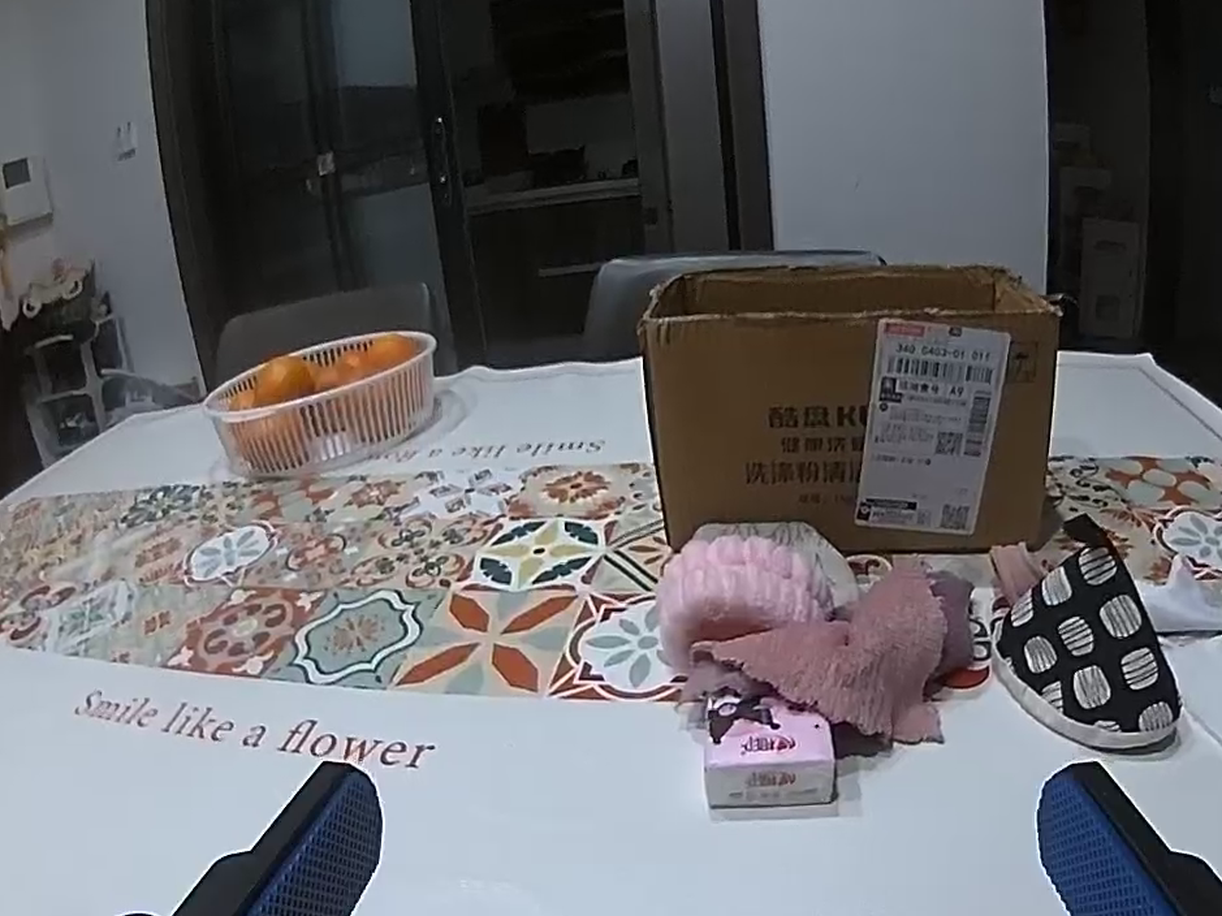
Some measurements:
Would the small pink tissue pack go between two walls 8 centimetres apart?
yes
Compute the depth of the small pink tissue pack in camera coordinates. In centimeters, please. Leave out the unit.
31.0
